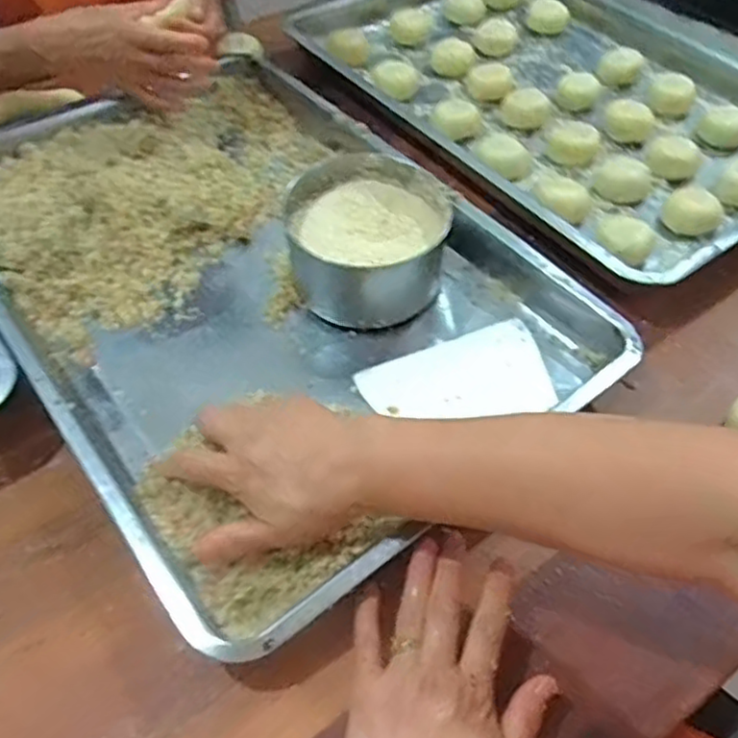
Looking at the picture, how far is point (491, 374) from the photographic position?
56.8 cm

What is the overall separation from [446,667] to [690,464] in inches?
7.09

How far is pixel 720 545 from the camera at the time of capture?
12.93 inches

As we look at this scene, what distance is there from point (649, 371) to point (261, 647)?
0.37 metres

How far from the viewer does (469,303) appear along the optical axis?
62.4 centimetres

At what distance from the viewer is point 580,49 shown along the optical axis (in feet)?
3.01

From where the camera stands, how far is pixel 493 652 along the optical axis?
41.1cm

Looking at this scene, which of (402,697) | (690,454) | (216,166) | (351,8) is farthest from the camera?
(351,8)

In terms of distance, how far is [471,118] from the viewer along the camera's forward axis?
76.3cm

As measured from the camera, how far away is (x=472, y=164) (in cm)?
68.1

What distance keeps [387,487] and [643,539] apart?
0.463 feet

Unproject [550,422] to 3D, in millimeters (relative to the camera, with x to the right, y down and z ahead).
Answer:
(98, 29, 379)

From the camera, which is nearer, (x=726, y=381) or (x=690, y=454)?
(x=690, y=454)

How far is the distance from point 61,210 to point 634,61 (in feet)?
2.16

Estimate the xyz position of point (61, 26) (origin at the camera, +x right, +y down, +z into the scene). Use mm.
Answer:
(-294, -328, 672)

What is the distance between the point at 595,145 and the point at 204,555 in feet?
1.93

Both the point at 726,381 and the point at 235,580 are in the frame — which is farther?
the point at 726,381

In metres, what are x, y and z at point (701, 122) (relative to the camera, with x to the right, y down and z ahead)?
(0.369, -0.274, 0.779)

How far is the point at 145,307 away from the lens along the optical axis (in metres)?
0.62

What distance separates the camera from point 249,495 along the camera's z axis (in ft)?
1.45

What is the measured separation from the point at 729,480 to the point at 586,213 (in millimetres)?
421

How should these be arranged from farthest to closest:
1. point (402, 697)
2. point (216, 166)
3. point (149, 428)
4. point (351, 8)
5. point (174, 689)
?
1. point (351, 8)
2. point (216, 166)
3. point (149, 428)
4. point (174, 689)
5. point (402, 697)

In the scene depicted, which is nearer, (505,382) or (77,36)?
(505,382)
